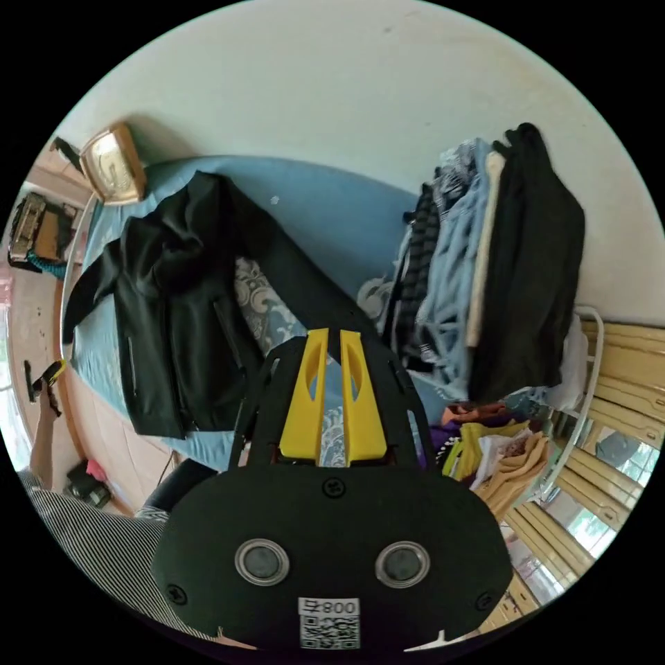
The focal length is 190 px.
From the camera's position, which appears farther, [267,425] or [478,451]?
[478,451]

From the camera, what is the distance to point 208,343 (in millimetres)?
365

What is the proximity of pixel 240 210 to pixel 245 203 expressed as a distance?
0.80 inches

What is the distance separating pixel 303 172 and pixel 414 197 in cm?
25.9

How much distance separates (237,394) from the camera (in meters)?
0.389

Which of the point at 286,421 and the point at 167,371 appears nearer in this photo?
the point at 286,421

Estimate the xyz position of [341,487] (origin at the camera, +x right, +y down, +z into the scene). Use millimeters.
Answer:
(2, 42, 45)

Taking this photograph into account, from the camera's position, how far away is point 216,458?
0.414 m

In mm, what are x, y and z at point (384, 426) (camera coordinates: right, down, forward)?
(19, 33, 67)

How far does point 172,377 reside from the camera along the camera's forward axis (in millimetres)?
378

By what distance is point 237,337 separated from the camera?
0.374 metres

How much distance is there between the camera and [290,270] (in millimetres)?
338

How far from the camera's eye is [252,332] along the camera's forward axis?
392mm

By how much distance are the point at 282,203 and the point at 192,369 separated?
41.9cm

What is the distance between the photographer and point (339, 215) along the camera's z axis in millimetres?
354

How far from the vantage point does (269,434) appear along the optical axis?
63 mm

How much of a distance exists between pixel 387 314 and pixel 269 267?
246 millimetres

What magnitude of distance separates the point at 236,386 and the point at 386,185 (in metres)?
0.562

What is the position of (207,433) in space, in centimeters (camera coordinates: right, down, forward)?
(-33.7, 25.2, 41.1)

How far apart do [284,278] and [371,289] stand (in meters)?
0.171

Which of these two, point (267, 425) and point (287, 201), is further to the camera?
point (287, 201)
